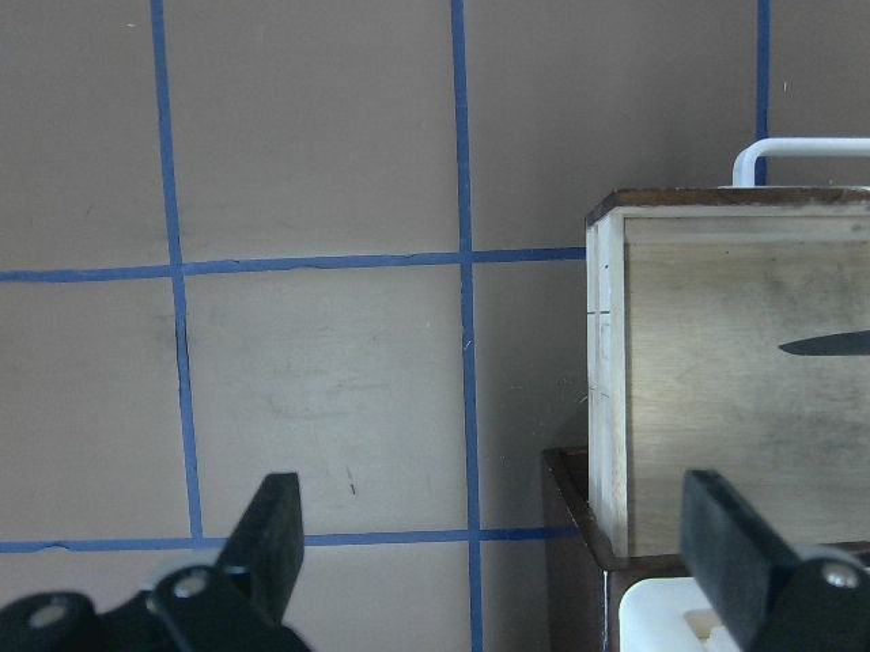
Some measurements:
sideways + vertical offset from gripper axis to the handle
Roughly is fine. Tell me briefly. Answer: You'd go 7 in to the right and 4 in up.
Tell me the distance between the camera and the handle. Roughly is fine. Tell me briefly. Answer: Close to 15 in.
